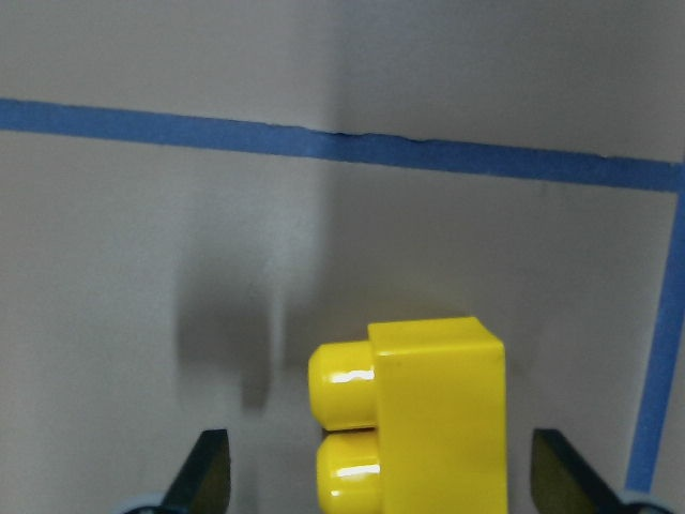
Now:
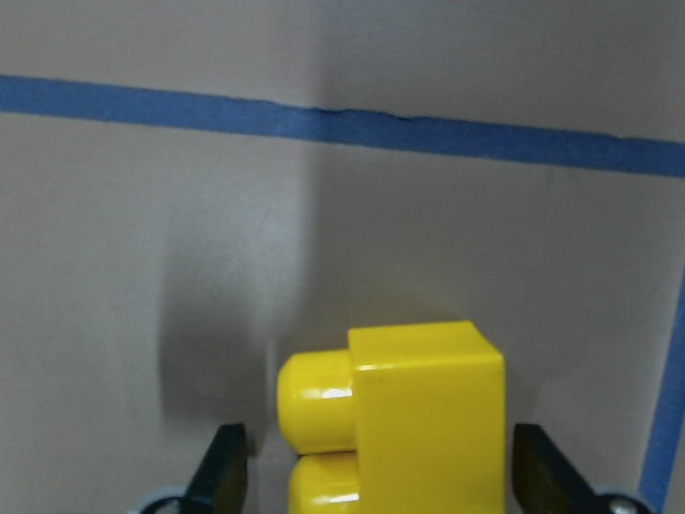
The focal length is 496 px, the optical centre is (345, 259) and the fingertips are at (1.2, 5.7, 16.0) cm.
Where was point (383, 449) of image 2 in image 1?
[401, 426]
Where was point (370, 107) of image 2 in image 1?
[387, 131]
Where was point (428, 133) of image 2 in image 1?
[437, 153]
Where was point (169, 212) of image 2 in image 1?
[213, 222]
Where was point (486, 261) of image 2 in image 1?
[488, 264]
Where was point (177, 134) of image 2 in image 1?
[221, 155]
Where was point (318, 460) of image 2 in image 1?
[343, 437]
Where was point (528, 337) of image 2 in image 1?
[526, 330]
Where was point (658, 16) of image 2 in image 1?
[637, 53]
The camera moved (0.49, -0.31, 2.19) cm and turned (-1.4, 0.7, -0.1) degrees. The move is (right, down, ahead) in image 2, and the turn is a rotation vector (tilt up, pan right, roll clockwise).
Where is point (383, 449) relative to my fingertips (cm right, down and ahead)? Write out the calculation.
Same point in image 1: (401, 426)
Lens distortion: small
Without the rotation = (401, 426) rotated by (1.4, -0.7, 0.1) degrees = (394, 412)
Parallax in y = 412 - 449 = -37 px
Pixels from centre = 412 - 259 = 153 px
Depth = (focal length * move down - pixels from centre * move ahead) / parallax = (496 * (-0.31) - 153 * 2.19) / (-37) = (-153.76 - 335.07) / (-37) = -488.83 / (-37) = 13.2 cm
Right of the camera = (x - centre x) * depth / focal length = (383 - 345) * 13.2 / 496 = 1.0 cm
Down from the camera = (y - centre y) * depth / focal length = (449 - 259) * 13.2 / 496 = 5.1 cm
Offset = (right, down, depth) - fingertips = (1.0, 5.1, 13.2) - (1.2, 5.7, 16.0) = (-0.2, -0.6, -2.8) cm
Is that point where the fingertips would close? maybe
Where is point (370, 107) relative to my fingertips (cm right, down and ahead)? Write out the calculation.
Same point in image 1: (387, 131)
Lens distortion: small
Without the rotation = (387, 131) rotated by (1.4, -0.7, 0.1) degrees = (381, 118)
Parallax in x = 381 - 370 = 11 px
Pixels from centre = 381 - 345 = 36 px
Depth = (focal length * move right - pixels from centre * move ahead) / parallax = (496 * 0.49 - 36 * 2.19) / 11 = (243.04 - 78.84) / 11 = 164.2 / 11 = 14.9 cm
Right of the camera = (x - centre x) * depth / focal length = (370 - 345) * 14.9 / 496 = 0.8 cm
Down from the camera = (y - centre y) * depth / focal length = (107 - 259) * 14.9 / 496 = -4.6 cm
Offset = (right, down, depth) - fingertips = (0.8, -4.6, 14.9) - (1.2, 5.7, 16.0) = (-0.4, -10.3, -1.1) cm
Is that point where the fingertips would close? no
